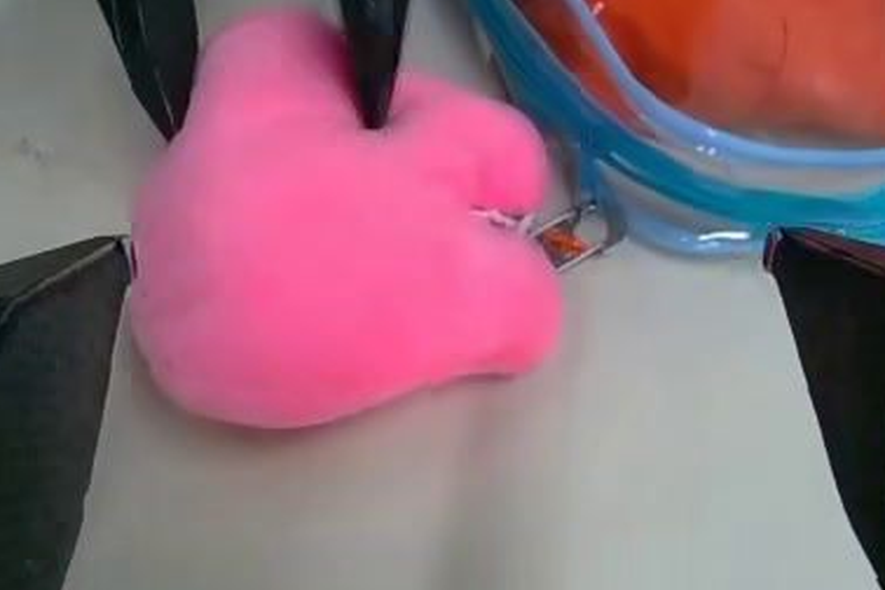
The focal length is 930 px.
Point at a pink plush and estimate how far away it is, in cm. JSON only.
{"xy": [324, 277], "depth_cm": 16.6}
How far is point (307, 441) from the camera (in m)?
0.187
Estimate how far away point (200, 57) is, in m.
0.195
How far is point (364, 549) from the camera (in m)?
0.175
